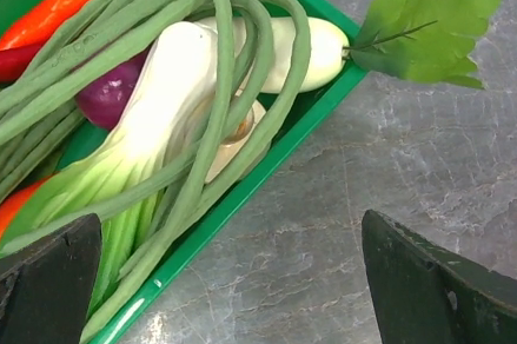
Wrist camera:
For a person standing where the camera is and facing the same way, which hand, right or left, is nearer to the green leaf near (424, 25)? right
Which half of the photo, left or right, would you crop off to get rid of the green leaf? right
